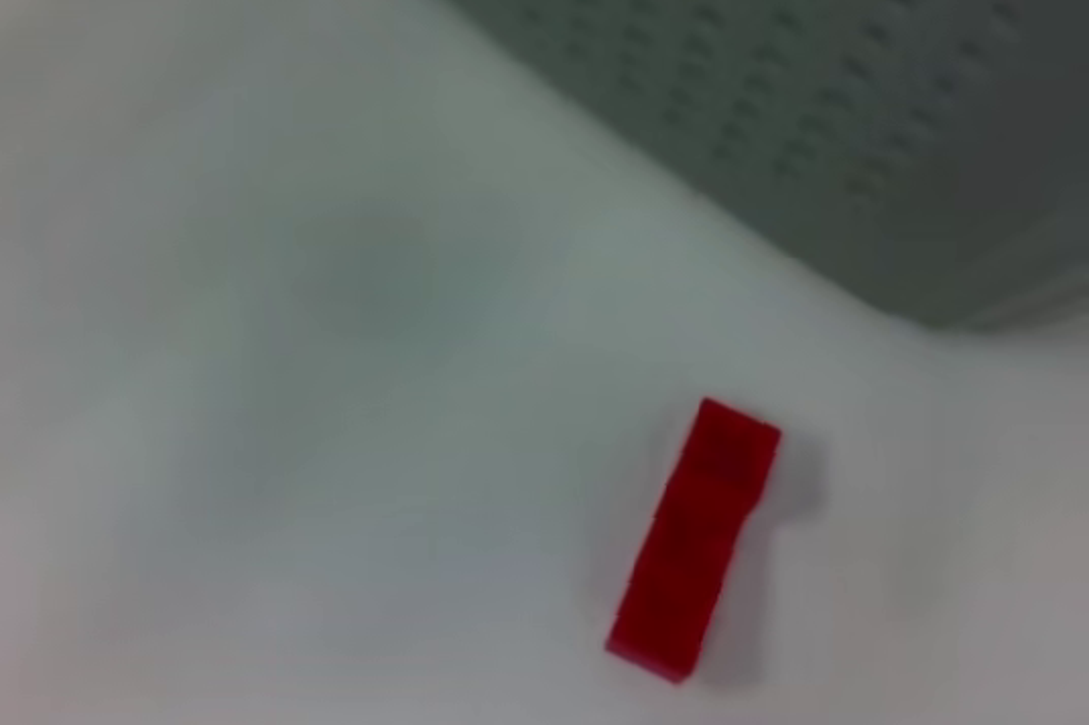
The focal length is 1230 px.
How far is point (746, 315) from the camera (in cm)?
24.5
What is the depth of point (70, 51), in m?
0.266
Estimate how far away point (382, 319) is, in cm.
24.9
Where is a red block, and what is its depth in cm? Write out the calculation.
Position in the image: (720, 474)
Opposite edges: (645, 667), (742, 415)
Size in pixels = √((742 - 645)² + (667 - 415)²) = 270 px
Physical size ≈ 5.0 cm
Depth = focal length · physical size / size in pixels = 1230 · 5.0 / 270 = 22.8 cm
